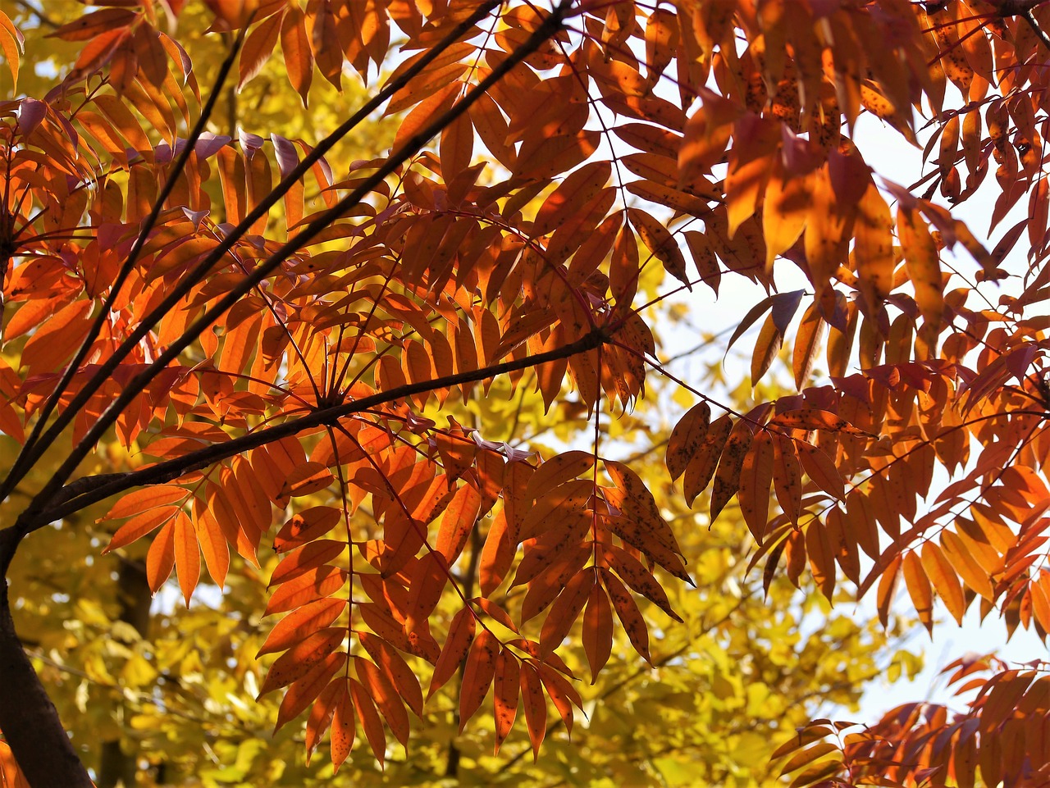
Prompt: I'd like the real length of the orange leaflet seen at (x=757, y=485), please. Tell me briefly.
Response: Estimated 0.081 m.

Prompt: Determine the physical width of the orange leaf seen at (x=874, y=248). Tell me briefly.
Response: Around 0.022 m across.

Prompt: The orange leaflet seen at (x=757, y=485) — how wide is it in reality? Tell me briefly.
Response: That'd be about 0.022 m.

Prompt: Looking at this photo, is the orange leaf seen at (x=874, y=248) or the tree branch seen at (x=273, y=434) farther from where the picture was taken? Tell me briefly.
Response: Farther: the tree branch

